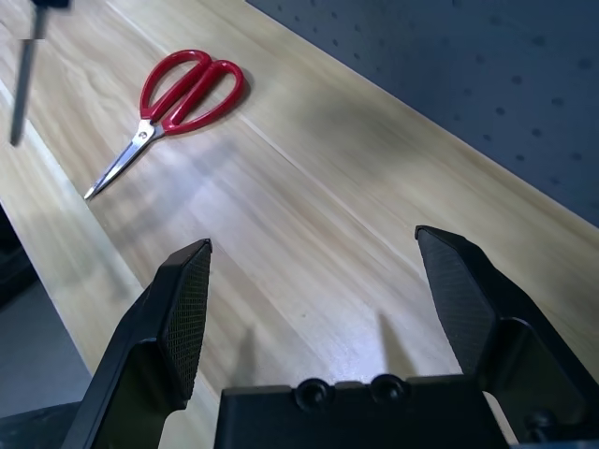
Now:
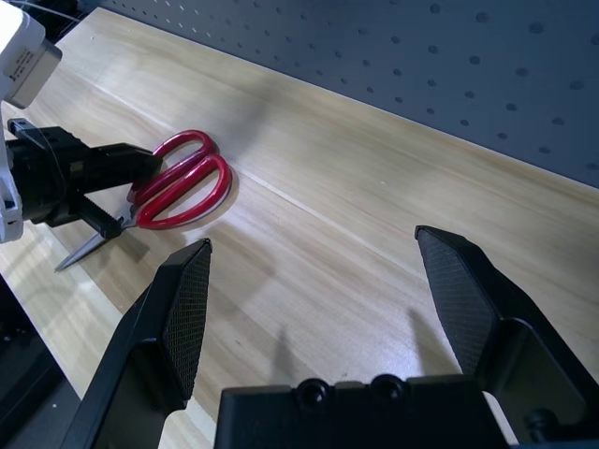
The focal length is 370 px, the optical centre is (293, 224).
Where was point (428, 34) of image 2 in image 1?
[445, 26]
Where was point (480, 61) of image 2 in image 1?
[484, 62]
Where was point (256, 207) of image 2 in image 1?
[250, 155]
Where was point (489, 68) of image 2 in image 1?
[491, 70]
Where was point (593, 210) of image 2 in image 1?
[546, 218]
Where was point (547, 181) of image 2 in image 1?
[514, 185]
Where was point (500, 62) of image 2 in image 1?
[501, 66]
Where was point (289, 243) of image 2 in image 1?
[276, 194]
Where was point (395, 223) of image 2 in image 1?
[376, 195]
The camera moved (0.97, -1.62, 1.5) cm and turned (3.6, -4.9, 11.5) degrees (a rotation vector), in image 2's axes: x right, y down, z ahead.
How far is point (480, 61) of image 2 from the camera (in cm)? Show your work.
In image 1: (484, 62)
Lens distortion: small
Without the rotation = (484, 62) rotated by (-3.6, 4.9, -11.5) degrees = (484, 44)
Parallax in y = 44 - 61 = -17 px
Pixels from centre = 44 - 224 = -180 px
Depth = (focal length * move down - pixels from centre * move ahead) / parallax = (370 * (-1.62) - (-180) * 1.5) / (-17) = (-599.4 - (-270)) / (-17) = -329.4 / (-17) = 19.4 cm
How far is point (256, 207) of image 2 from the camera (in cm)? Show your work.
In image 1: (250, 155)
Lens distortion: small
Without the rotation = (250, 155) rotated by (-3.6, 4.9, -11.5) degrees = (272, 186)
Parallax in y = 186 - 207 = -21 px
Pixels from centre = 186 - 224 = -38 px
Depth = (focal length * move down - pixels from centre * move ahead) / parallax = (370 * (-1.62) - (-38) * 1.5) / (-21) = (-599.4 - (-57)) / (-21) = -542.4 / (-21) = 25.8 cm
